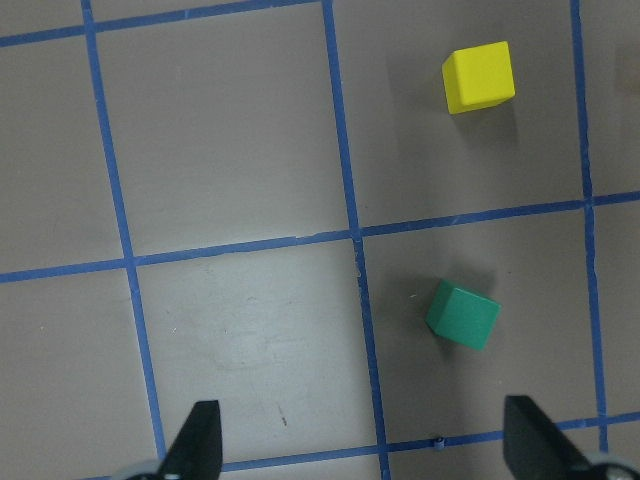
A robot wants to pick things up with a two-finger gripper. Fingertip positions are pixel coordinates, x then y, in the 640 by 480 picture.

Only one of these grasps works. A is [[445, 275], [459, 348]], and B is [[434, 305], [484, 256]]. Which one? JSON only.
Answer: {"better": "A", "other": "finger_hits_object"}

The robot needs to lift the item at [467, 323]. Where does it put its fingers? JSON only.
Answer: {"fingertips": [[436, 347], [481, 274]]}

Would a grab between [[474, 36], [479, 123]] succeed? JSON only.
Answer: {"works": true}

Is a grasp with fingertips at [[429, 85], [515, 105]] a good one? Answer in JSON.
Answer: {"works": true}

